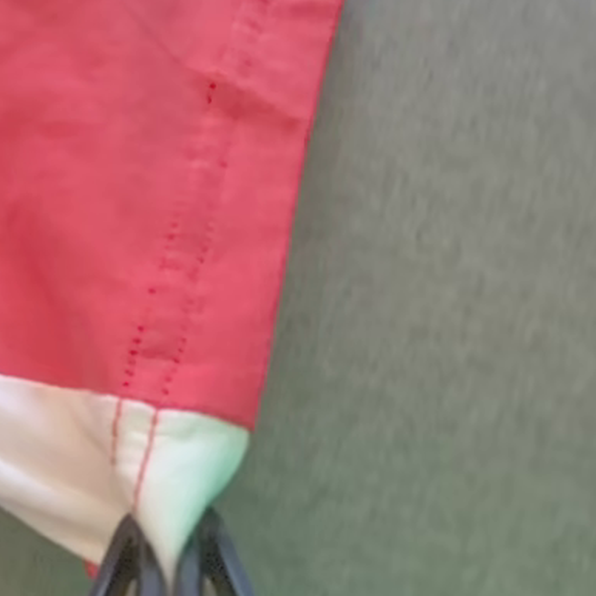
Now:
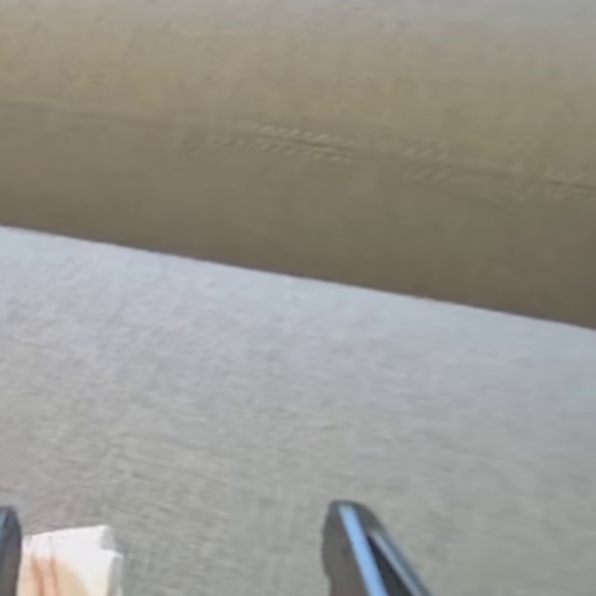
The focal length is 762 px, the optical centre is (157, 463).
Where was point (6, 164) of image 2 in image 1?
out of view
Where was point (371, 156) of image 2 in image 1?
out of view
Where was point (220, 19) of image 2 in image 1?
out of view
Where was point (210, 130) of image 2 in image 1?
out of view
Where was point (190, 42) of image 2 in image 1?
out of view
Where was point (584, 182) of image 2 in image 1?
out of view
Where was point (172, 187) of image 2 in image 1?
out of view
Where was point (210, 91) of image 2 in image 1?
out of view
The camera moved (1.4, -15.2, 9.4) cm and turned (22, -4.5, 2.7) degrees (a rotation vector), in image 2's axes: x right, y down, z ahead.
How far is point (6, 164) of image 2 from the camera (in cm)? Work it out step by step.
Same point in image 1: out of view, so can't triangulate
Depth ~ 40.3 cm
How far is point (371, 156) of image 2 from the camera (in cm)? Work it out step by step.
Same point in image 1: out of view, so can't triangulate
Depth ~ 36.2 cm
